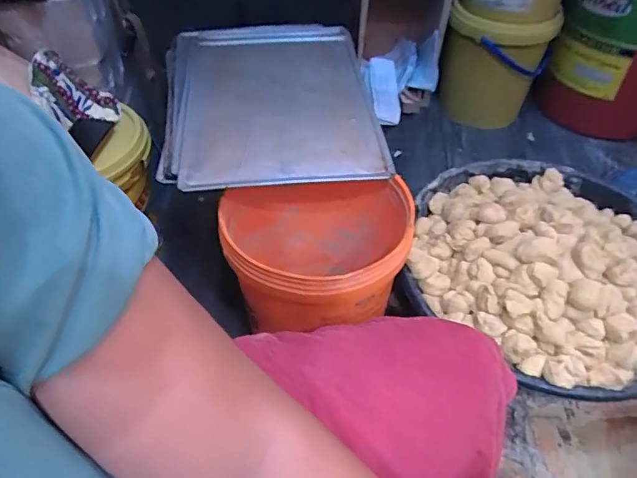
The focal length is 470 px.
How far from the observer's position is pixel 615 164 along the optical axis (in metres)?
1.265

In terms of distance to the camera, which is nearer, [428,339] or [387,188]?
[428,339]

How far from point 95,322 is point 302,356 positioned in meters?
0.267

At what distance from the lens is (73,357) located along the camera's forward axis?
205 millimetres

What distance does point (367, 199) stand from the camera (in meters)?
0.876

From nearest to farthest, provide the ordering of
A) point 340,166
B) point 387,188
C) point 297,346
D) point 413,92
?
point 297,346
point 340,166
point 387,188
point 413,92

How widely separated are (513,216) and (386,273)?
380mm

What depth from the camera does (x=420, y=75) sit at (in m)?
1.526

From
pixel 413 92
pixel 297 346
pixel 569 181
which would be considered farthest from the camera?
pixel 413 92

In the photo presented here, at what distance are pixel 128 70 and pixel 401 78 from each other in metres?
0.880

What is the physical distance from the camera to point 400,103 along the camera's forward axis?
1.471 meters

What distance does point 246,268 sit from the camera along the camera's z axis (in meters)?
0.684

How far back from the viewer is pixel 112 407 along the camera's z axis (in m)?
0.210

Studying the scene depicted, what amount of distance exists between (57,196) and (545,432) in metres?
0.882

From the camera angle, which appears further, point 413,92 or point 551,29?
point 413,92

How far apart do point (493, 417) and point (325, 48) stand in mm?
831

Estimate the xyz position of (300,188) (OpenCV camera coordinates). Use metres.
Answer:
(-0.035, -0.097, 0.902)

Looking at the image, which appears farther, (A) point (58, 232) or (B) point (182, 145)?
(B) point (182, 145)

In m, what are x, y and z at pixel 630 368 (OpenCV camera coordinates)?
(0.489, 0.203, 0.738)

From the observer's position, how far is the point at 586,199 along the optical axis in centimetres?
104.8

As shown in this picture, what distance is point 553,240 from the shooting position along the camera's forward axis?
0.811m

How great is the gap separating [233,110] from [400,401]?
0.645 meters

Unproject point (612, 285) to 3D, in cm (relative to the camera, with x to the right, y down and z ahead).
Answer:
(49.2, 7.8, 78.7)
